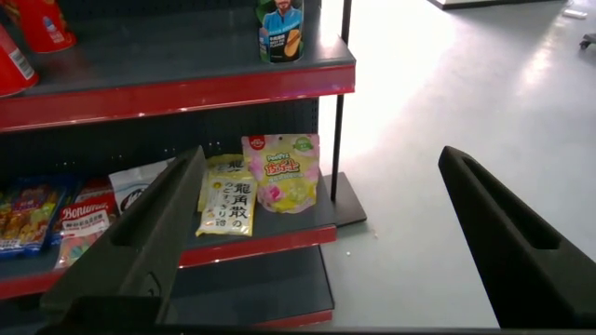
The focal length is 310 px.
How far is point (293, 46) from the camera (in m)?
0.420
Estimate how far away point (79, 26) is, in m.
0.588
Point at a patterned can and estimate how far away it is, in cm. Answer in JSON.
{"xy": [282, 27], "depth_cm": 39.7}
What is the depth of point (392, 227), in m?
1.391
